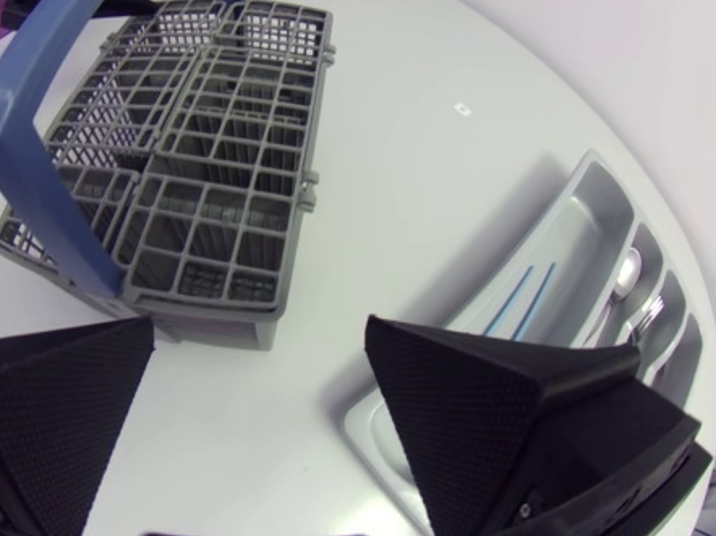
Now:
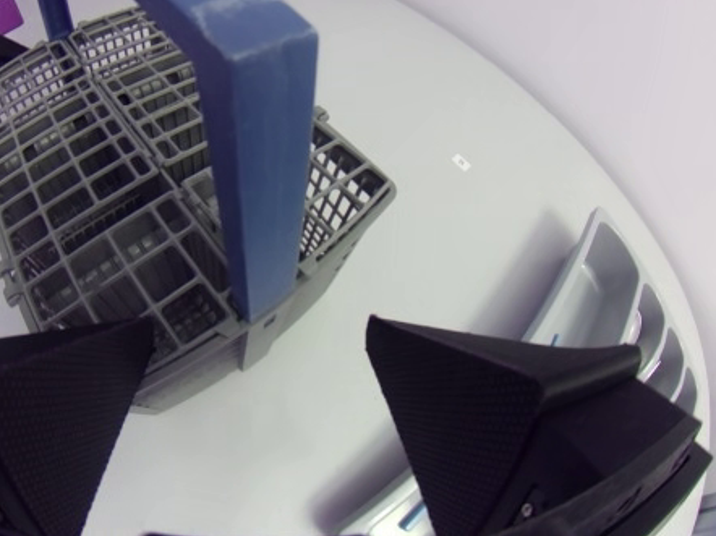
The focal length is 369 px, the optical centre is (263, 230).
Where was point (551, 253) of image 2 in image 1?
[548, 192]
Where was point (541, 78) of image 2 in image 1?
[544, 40]
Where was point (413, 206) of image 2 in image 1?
[415, 143]
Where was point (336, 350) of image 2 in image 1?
[344, 257]
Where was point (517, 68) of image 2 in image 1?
[521, 32]
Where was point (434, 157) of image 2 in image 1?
[436, 105]
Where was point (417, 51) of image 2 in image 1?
[424, 16]
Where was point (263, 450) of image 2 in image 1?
[279, 342]
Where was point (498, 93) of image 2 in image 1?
[501, 53]
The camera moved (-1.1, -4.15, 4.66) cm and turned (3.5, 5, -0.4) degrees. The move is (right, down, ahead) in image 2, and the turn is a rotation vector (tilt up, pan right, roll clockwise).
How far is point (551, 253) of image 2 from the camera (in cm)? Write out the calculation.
In image 1: (548, 192)
Lens distortion: too large to triangulate
Depth by eye ~ 28.0 cm
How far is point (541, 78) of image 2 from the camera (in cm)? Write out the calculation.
In image 1: (544, 40)
Lens distortion: too large to triangulate
Depth by eye ~ 39.9 cm
